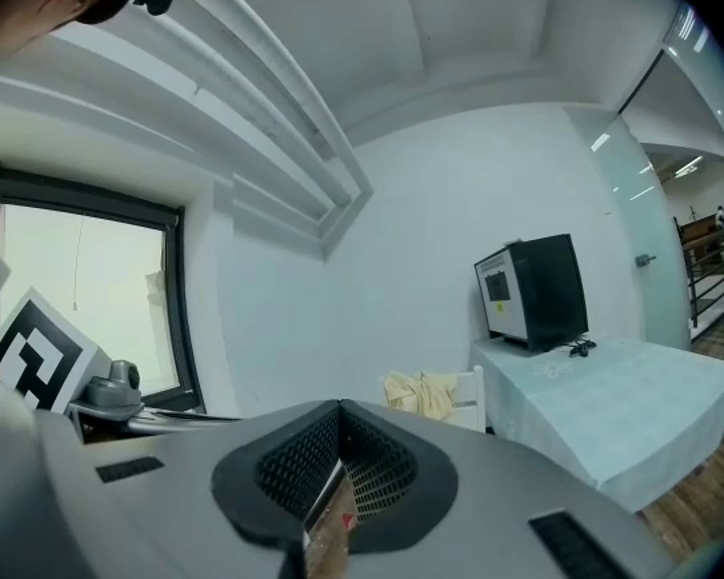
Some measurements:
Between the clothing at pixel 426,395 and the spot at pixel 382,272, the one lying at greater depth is the spot at pixel 382,272.
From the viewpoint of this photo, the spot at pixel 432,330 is 4.5 ft away.
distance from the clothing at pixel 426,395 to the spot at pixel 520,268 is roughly 2.2 ft
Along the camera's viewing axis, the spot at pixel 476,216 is 4.3 ft out.
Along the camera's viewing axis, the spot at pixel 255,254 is 3.1 ft out.
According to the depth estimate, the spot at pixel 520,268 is 2.5 ft from the camera.
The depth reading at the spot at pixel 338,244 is 5.3 ft.
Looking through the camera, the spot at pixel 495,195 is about 4.1 ft away.
